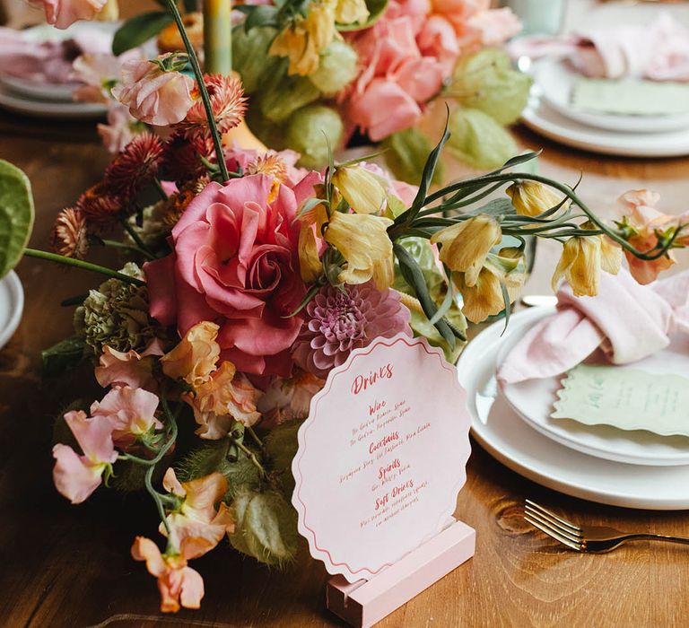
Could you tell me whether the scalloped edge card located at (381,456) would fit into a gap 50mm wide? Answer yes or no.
No
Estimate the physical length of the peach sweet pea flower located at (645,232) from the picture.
Somewhere around 54mm.
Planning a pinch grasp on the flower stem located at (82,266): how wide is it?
It measures about 4mm.
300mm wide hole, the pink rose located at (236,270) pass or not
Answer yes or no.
Yes
